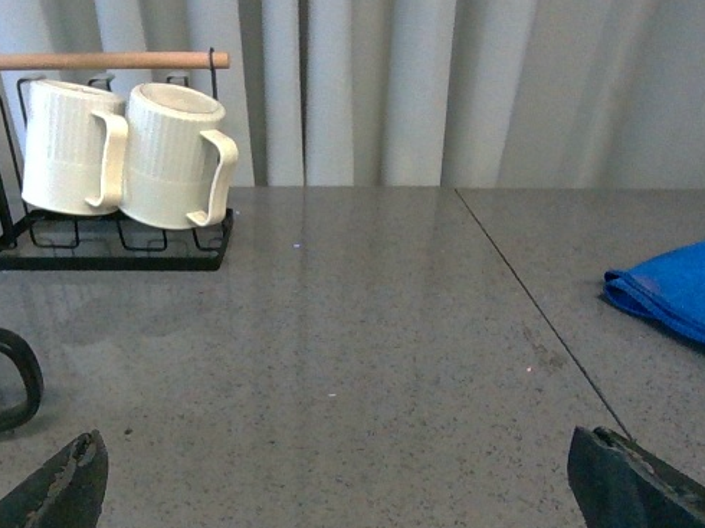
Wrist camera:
Input: Along the viewing direction, how far away is the blue cloth near [682, 295]? Measure in cm.
Output: Depth: 42.8cm.
Input: how far left-right is the blue cloth near [682, 295] relative to the hand
Measure in cm.
Output: It comes to 29.9cm to the right.
